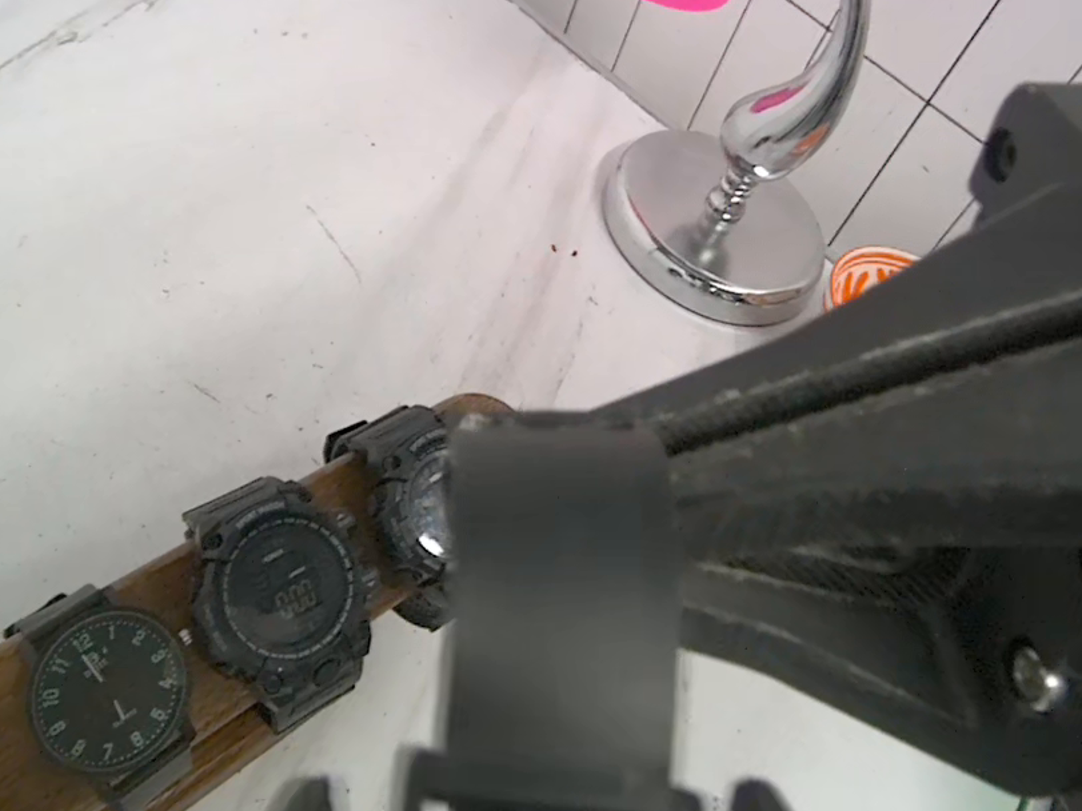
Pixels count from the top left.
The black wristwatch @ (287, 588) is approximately 4.9 cm in width.
